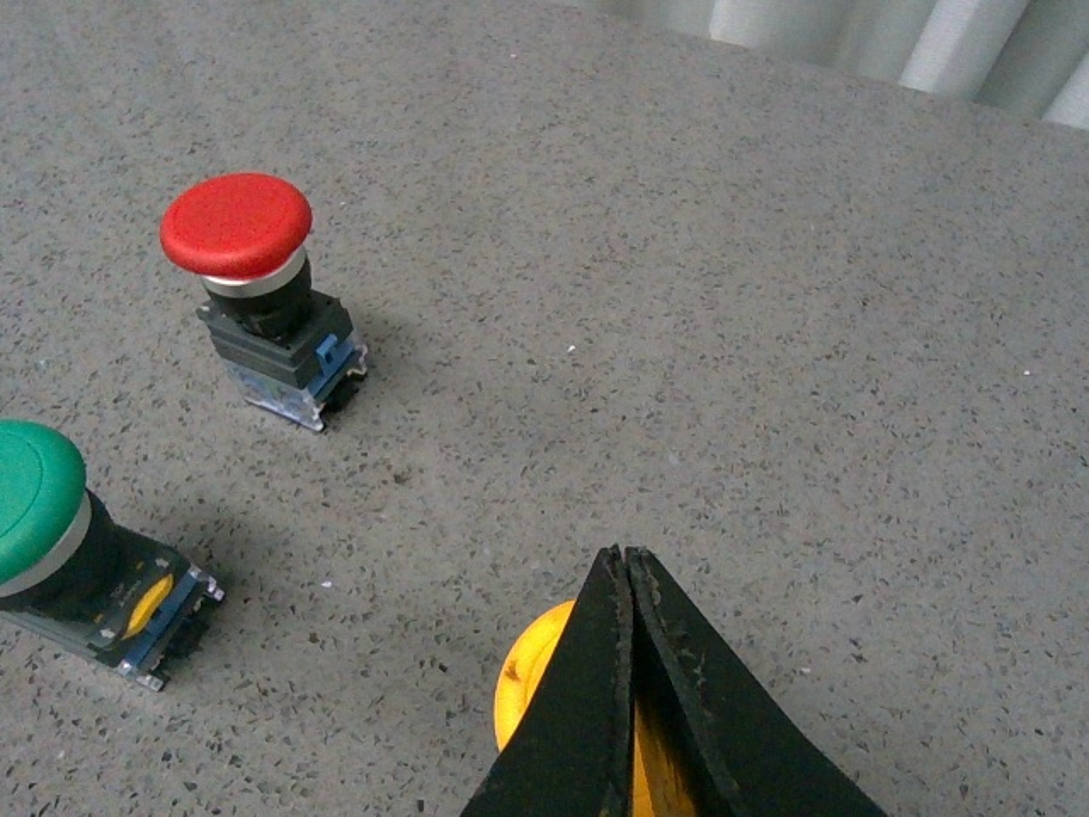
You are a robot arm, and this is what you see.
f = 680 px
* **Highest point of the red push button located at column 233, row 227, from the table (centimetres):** 7.7
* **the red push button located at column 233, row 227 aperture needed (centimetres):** 3.9
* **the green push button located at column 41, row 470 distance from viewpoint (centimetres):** 14.7
